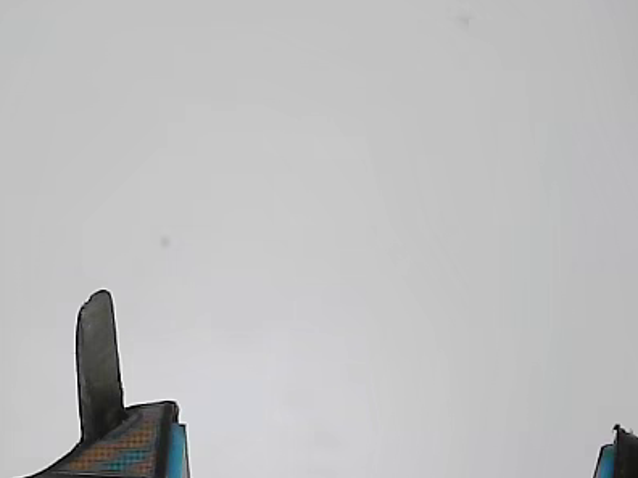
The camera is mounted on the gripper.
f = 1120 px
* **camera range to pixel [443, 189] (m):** 0.325
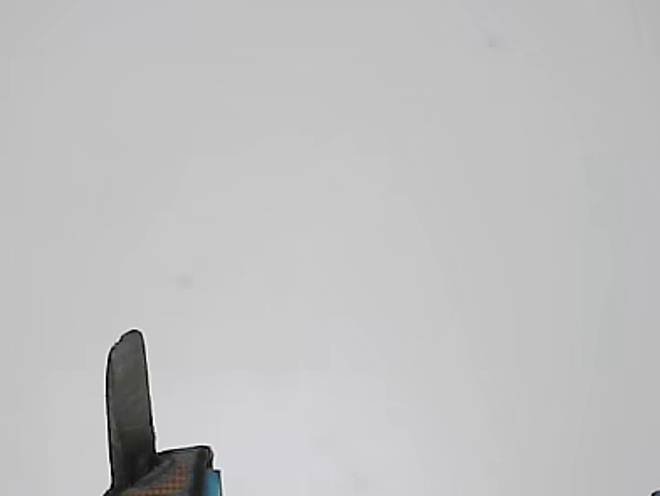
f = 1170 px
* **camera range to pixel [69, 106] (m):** 0.337
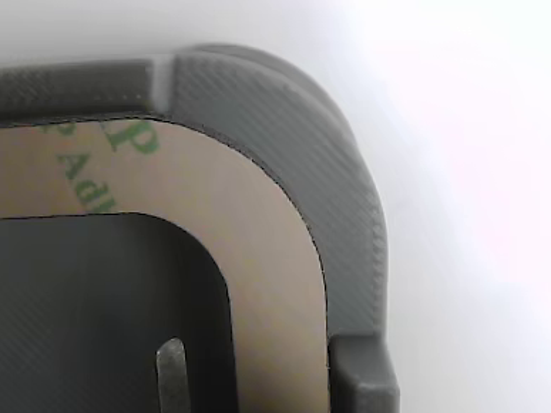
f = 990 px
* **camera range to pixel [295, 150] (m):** 0.146
